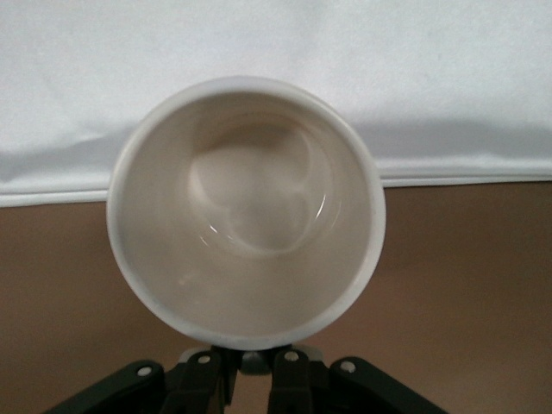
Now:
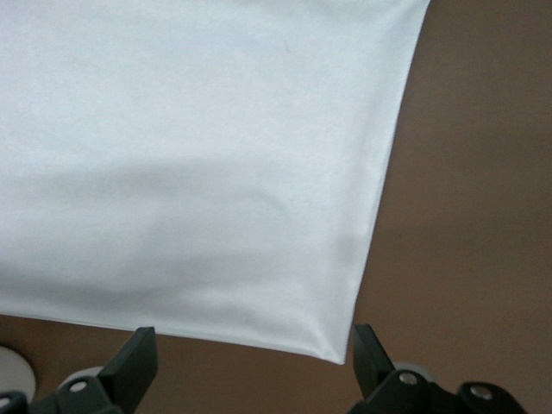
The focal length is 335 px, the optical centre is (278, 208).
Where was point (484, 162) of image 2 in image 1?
out of view
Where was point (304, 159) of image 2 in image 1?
out of view
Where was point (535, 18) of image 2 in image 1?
out of view
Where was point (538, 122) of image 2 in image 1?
out of view
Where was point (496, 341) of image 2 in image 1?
out of view
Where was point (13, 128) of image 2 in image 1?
out of view
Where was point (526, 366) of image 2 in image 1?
out of view
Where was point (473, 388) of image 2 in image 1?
on the gripper
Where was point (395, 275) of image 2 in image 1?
out of view
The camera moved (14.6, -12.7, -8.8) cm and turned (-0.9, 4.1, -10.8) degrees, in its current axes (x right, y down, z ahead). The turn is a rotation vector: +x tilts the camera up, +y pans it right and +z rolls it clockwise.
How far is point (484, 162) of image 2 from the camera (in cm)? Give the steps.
Same point in image 1: out of view, so can't triangulate
Depth by eye ≈ 31.8 cm
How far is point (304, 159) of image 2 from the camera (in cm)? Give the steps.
Same point in image 1: out of view, so can't triangulate
Depth by eye ≈ 30.7 cm
